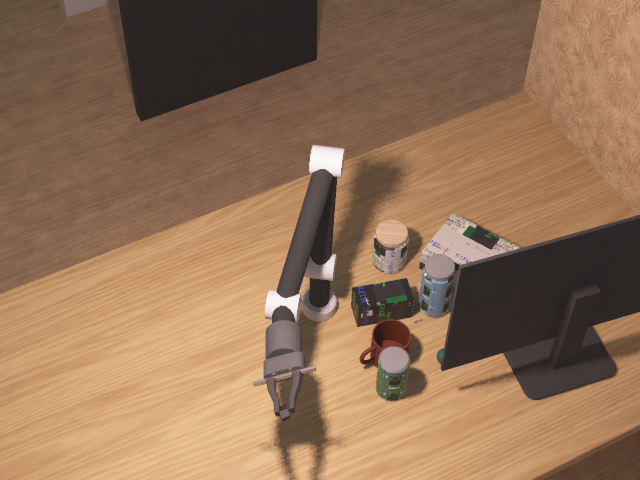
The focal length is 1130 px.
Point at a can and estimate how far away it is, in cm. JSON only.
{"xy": [392, 373], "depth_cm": 235.3}
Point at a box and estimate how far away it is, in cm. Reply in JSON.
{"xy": [382, 302], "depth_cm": 251.7}
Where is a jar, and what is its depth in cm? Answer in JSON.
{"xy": [436, 285], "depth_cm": 248.1}
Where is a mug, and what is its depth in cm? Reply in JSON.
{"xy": [385, 338], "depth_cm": 253.1}
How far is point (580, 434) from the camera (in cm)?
240.1
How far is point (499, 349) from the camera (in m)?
2.387
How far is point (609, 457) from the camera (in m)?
3.115
